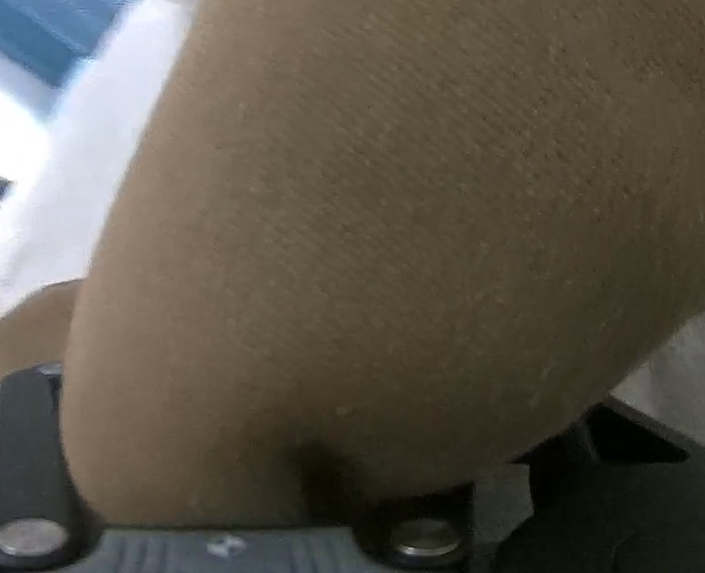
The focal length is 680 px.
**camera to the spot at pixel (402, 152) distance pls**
It's about 5.5 centimetres away.

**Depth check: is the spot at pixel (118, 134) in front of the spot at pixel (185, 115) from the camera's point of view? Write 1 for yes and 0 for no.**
0

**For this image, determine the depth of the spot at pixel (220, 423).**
6.1 centimetres, roughly.

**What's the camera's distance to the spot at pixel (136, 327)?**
I'd say 6.2 centimetres.

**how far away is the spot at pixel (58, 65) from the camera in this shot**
Estimated at 209.7 centimetres.

